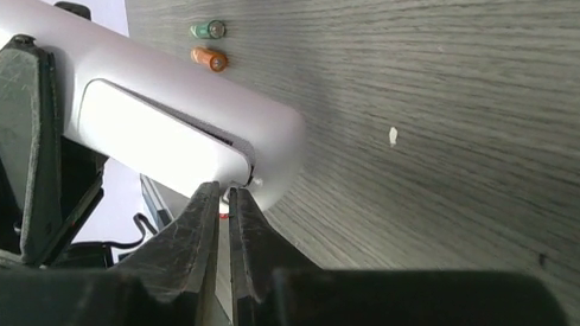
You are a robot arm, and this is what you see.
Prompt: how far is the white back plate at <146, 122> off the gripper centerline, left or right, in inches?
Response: 1.0 in to the left.

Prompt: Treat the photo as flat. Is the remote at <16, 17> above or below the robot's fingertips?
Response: Above.

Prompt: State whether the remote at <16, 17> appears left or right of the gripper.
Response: Left.

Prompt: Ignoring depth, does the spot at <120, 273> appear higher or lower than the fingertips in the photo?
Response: Lower.

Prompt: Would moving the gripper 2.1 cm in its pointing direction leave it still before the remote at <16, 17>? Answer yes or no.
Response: Yes.

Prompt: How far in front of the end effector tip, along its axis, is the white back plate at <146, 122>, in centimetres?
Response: 1.8 cm.

